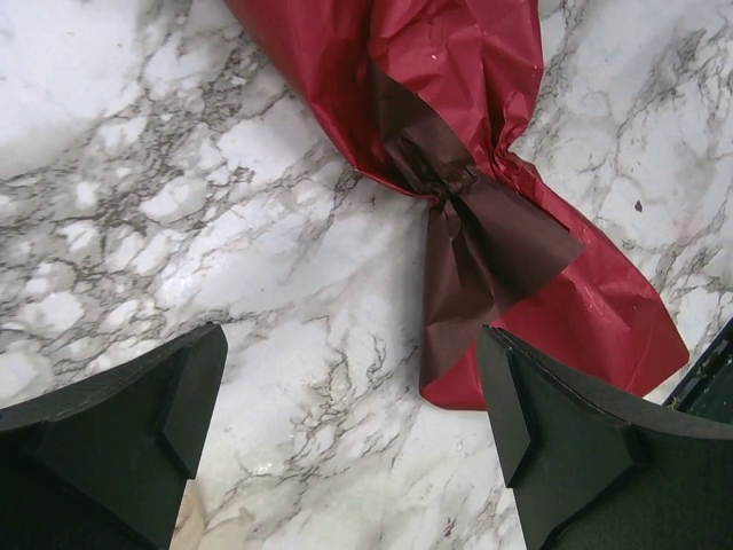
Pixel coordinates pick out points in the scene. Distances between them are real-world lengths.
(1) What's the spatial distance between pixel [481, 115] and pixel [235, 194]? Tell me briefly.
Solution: 15.6 centimeters or so.
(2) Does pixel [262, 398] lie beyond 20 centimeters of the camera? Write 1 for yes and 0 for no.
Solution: 1
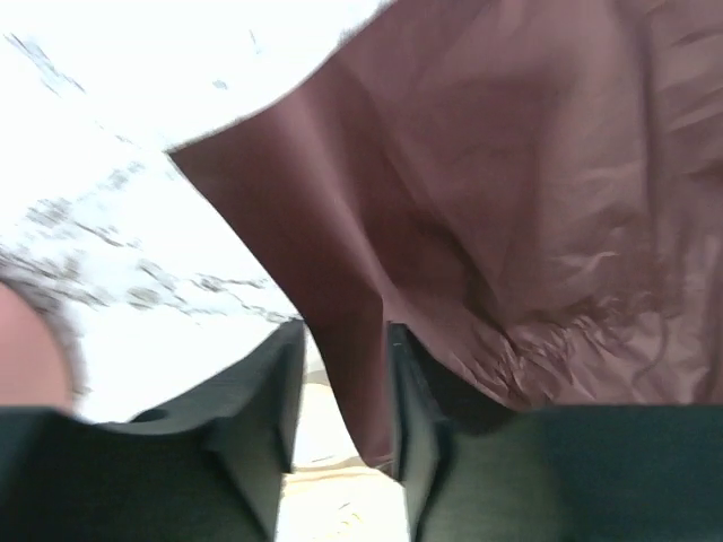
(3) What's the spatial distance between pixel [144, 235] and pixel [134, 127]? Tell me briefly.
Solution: 5.2 centimeters or so.
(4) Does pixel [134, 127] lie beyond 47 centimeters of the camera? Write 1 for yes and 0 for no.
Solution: 0
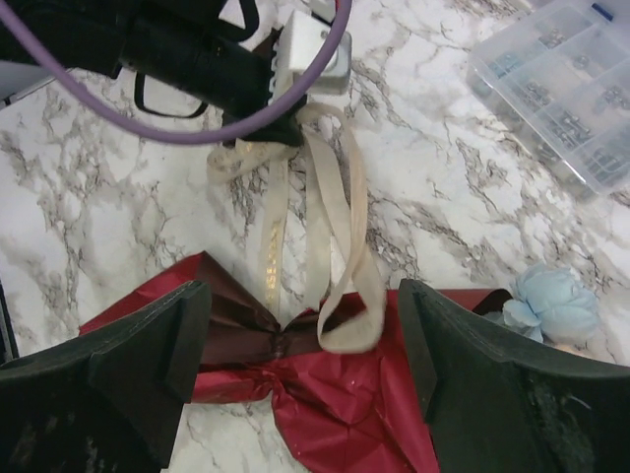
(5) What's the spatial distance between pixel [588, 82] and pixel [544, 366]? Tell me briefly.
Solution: 45.4 centimeters or so.
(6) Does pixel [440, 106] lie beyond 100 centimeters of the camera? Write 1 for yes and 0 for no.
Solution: 0
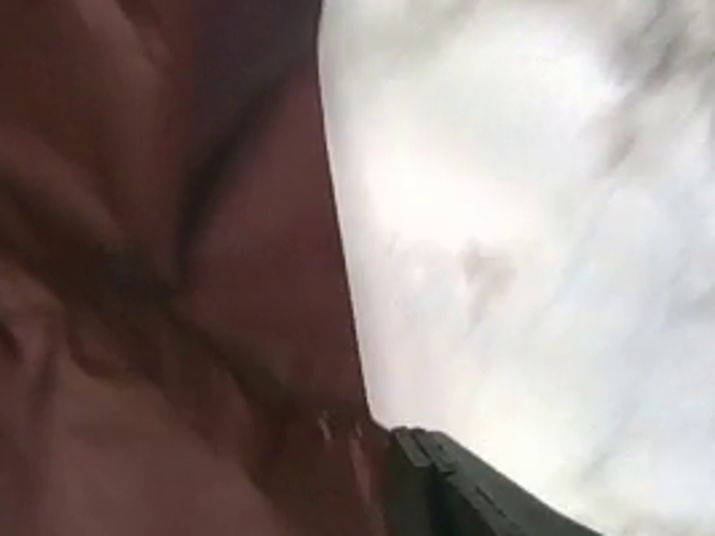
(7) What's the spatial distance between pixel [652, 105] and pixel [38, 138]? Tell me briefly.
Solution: 11.9 centimeters or so.
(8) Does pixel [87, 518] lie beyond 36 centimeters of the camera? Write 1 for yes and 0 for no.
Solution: 0
